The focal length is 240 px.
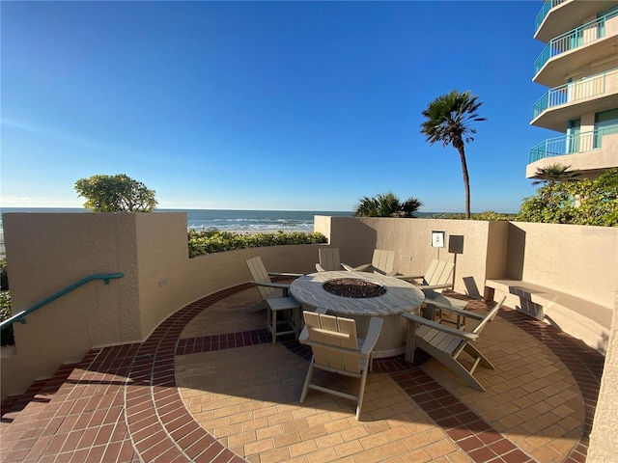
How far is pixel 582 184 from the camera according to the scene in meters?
5.08

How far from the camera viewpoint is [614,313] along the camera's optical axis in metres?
0.99

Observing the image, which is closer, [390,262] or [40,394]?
[40,394]

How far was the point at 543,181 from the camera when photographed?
11.0 meters

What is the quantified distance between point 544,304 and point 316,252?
552 cm

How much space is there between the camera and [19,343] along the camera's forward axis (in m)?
3.36

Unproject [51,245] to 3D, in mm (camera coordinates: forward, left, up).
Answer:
(3326, 3535, -192)

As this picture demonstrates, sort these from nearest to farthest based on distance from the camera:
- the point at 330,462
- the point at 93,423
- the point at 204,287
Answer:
the point at 330,462 → the point at 93,423 → the point at 204,287

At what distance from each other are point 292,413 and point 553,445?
88.4 inches

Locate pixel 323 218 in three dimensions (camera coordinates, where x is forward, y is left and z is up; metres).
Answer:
(8.77, -0.54, 0.47)

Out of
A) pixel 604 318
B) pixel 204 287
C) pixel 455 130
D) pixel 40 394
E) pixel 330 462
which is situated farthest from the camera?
pixel 455 130

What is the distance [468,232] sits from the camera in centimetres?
616

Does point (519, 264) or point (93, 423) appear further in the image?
point (519, 264)

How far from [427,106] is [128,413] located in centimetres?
1355

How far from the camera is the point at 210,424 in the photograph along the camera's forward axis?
219 centimetres

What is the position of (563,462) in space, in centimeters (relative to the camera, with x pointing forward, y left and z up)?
(187, -196, -178)

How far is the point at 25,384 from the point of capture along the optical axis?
339cm

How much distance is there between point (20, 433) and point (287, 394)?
236 cm

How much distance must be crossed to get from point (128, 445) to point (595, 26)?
66.4 ft

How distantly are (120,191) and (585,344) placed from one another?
10923mm

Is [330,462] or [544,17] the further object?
[544,17]

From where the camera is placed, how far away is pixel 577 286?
4.66 metres

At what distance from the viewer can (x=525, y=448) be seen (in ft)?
6.56
